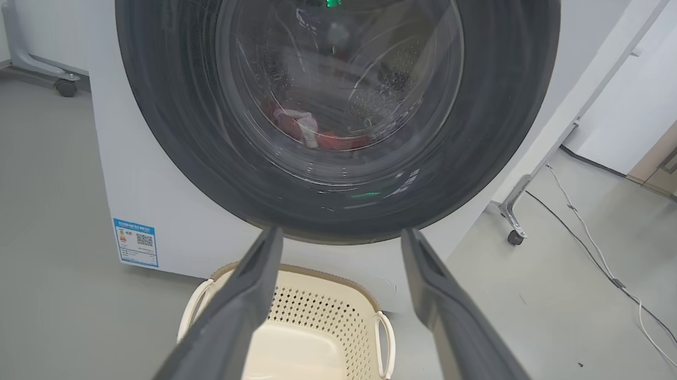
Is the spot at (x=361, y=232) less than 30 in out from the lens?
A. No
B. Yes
B
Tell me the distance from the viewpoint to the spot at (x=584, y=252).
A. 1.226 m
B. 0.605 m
A
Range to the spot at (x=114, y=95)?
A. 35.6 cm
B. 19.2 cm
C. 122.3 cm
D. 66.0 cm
A
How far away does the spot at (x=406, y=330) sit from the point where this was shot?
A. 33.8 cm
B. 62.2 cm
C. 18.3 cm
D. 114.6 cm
B
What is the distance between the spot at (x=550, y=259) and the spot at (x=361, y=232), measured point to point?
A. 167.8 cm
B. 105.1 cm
B
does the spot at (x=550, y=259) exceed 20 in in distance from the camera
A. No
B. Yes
B
